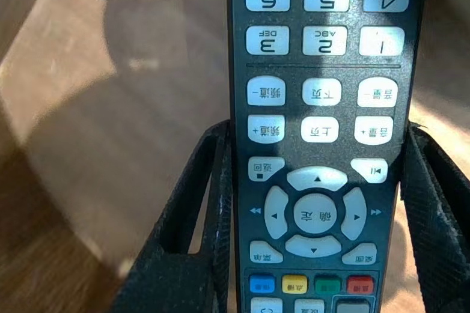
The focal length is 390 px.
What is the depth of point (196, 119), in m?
0.151
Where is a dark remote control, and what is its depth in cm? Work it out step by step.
Location: (322, 44)
Opposite edges: (234, 140), (402, 140)
Apparent span = 402 − 234 = 168 px
Physical span ≈ 4.5 cm
Distance = focal length × physical span / apparent span = 390 × 4.5 / 168 = 10.4 cm
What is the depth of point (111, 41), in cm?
14.4
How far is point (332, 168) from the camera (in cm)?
10.6
